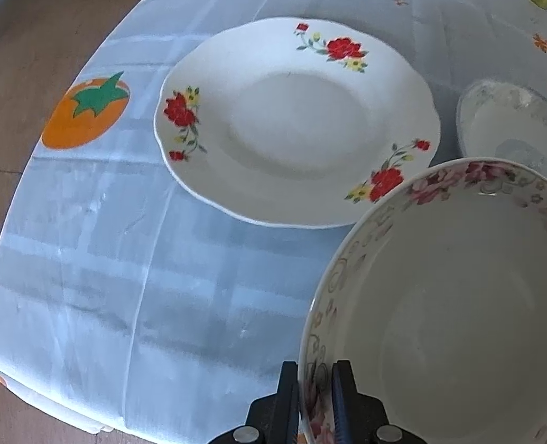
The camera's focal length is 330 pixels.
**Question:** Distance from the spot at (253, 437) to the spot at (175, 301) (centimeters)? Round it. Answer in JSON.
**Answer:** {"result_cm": 12}

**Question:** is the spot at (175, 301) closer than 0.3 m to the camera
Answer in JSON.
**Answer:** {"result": true}

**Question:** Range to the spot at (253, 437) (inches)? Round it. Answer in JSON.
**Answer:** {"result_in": 3}

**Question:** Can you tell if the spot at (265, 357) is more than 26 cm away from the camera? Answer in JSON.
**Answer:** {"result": false}

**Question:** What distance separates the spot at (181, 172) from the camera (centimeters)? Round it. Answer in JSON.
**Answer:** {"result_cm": 17}

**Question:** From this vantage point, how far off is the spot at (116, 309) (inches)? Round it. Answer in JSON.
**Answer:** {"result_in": 7}

